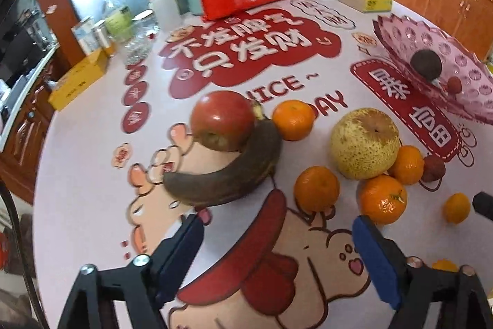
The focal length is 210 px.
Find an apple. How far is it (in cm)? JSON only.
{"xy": [221, 118], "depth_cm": 18.4}
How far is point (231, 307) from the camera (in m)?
0.152
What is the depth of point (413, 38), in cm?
29.8
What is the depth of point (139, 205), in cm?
20.0
